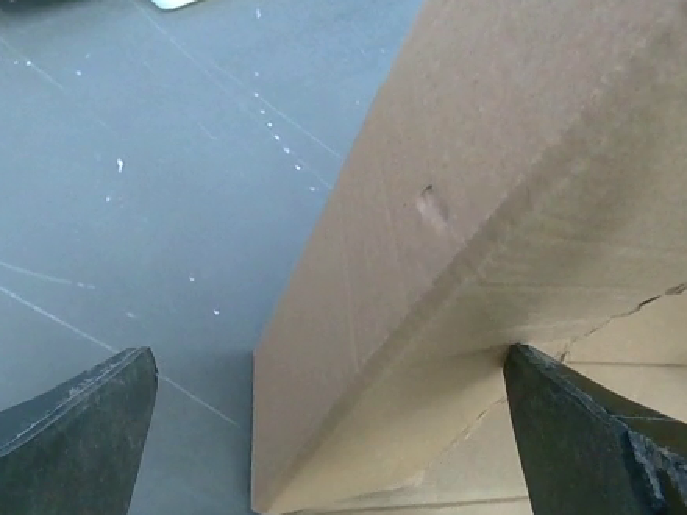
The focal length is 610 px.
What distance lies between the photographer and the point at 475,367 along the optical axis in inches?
5.50

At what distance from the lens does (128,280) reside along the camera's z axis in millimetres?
224

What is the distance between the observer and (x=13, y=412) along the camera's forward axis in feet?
0.324

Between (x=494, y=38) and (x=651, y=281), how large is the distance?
0.061 metres

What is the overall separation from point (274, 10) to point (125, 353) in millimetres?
272

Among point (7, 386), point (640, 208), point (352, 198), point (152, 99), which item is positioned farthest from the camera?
point (152, 99)

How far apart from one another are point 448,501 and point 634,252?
14.2 cm

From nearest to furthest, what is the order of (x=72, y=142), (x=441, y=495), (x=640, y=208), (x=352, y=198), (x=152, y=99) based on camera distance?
(x=640, y=208) < (x=352, y=198) < (x=441, y=495) < (x=72, y=142) < (x=152, y=99)

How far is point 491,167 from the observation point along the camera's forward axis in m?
0.096

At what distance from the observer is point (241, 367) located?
22.1cm

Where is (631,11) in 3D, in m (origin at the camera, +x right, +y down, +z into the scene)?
(0.034, -0.029, 0.075)

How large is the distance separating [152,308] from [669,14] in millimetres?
191

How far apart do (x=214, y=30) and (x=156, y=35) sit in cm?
3.3

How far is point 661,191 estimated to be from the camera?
0.308ft

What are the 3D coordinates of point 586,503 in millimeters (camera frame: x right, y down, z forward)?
(41, 42, 102)

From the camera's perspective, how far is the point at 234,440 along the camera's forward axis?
0.205 metres

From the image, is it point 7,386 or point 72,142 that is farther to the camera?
point 72,142

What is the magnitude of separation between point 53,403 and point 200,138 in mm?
192

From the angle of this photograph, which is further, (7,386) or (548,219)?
(7,386)

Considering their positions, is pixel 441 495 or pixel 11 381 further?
pixel 441 495

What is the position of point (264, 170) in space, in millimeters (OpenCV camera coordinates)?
(-36, -40, 281)

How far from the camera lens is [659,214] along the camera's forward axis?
10.0cm

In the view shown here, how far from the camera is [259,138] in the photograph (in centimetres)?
29.2
